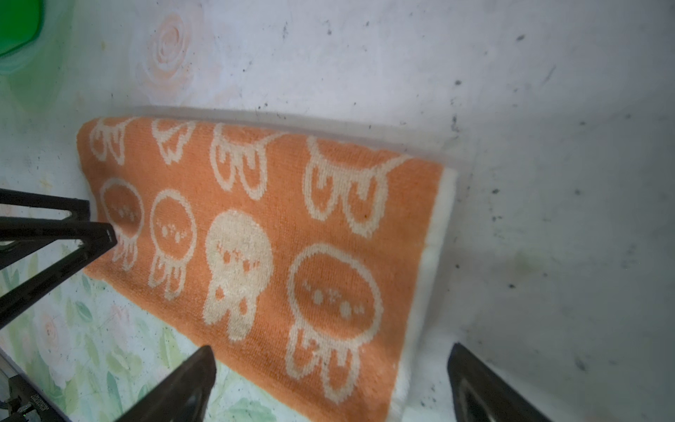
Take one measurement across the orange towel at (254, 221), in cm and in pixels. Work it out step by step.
Real size ≈ 12.2 cm
Opposite edges: (226, 364), (272, 130)
Size in the image = √((272 - 226)² + (364 - 130)²) = 238 px
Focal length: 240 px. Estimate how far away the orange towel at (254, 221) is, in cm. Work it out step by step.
Depth = focal length × real size / size in the image = 240 × 12.2 / 238 = 12.3 cm
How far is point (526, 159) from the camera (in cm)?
8.9
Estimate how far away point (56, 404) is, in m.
0.316
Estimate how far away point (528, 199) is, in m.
0.090
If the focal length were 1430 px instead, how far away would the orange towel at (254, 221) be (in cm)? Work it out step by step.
Depth = focal length × real size / size in the image = 1430 × 12.2 / 238 = 73.3 cm
